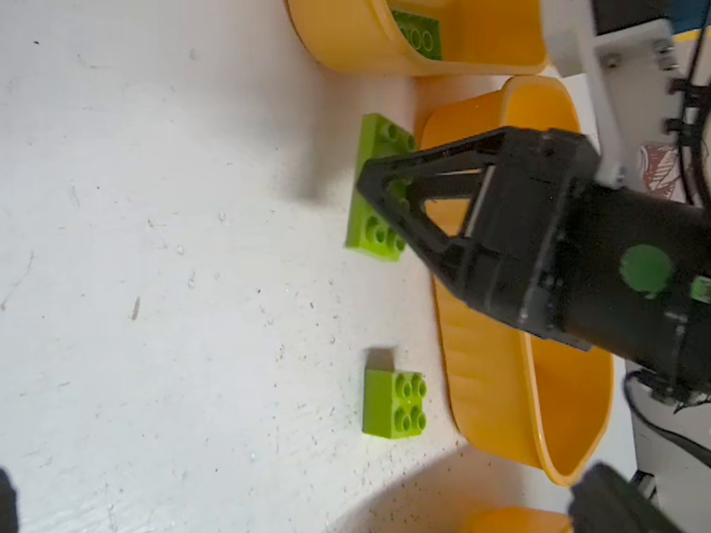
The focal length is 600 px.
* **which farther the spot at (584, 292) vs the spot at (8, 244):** The spot at (584, 292)
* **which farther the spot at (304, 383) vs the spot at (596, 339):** The spot at (304, 383)
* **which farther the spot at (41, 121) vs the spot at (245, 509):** The spot at (245, 509)
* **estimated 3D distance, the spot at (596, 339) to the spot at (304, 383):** 14.5 cm
